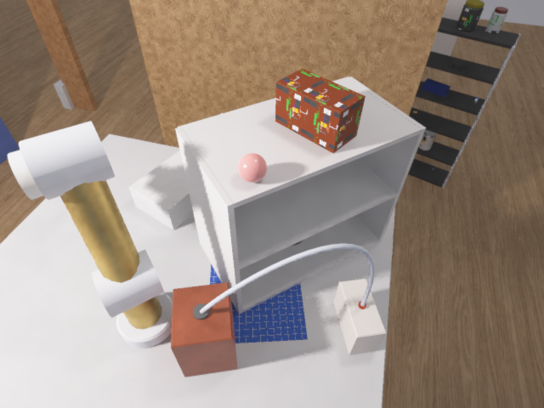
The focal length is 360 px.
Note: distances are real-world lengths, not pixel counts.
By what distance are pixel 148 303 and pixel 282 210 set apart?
305 millimetres

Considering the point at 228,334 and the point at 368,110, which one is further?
the point at 368,110

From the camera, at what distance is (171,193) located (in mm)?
895

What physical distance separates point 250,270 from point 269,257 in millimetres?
55

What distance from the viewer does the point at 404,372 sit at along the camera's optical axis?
1552mm

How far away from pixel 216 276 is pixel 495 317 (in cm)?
154.6

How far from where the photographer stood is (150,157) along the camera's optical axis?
110.1cm

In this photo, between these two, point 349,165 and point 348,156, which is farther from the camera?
point 349,165

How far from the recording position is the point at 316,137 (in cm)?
60.5

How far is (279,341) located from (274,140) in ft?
1.298

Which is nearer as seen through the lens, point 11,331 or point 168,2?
point 11,331

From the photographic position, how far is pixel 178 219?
2.972ft

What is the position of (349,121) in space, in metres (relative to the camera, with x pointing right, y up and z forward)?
(0.125, 0.132, 0.582)

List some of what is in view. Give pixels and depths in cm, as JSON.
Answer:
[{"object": "box", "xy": [318, 109], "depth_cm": 56.9}, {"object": "ball", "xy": [252, 167], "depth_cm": 51.8}]

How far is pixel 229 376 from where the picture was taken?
0.675 metres

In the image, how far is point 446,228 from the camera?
2.104 m

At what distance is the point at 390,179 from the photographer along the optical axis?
772 millimetres

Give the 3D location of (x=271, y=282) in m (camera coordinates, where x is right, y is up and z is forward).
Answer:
(-0.001, -0.174, 0.801)
